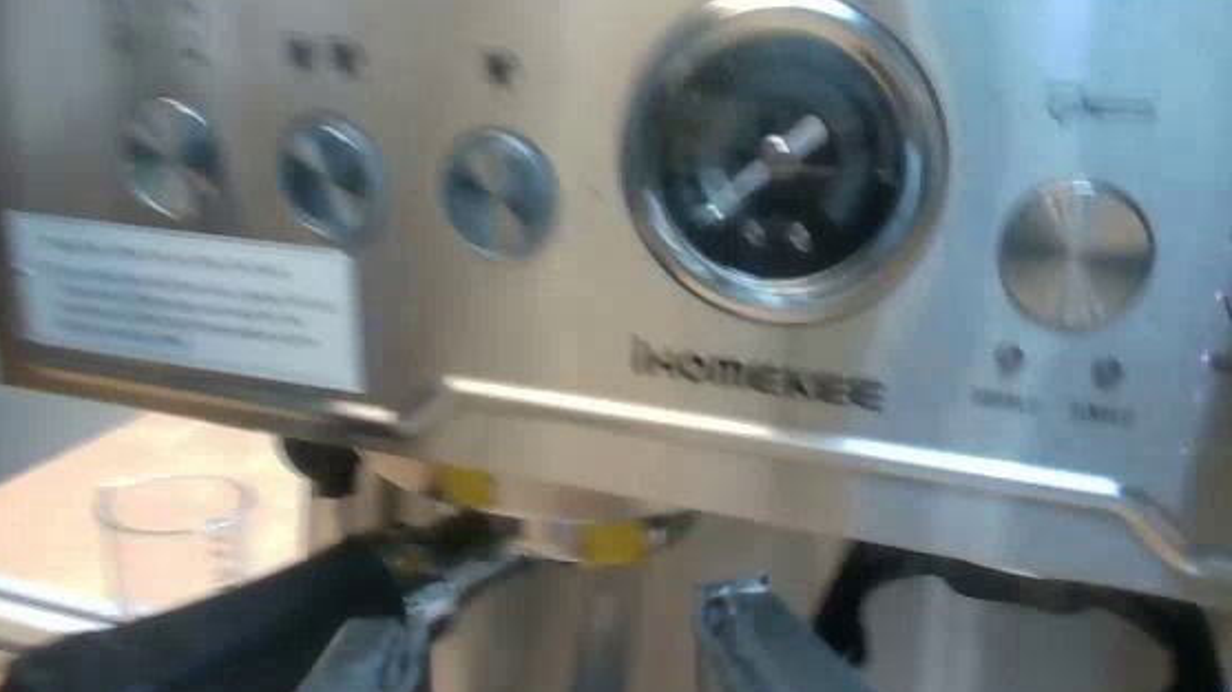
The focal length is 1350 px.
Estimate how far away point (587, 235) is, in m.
0.21
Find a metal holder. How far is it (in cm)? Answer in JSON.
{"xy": [481, 549], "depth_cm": 28.9}
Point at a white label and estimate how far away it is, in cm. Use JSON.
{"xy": [182, 297], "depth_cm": 24.3}
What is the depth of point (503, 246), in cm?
21.7
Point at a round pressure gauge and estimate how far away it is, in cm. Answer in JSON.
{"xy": [784, 153], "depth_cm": 19.2}
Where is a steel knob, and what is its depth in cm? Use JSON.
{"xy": [1073, 253], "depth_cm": 18.1}
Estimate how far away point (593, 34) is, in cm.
19.7
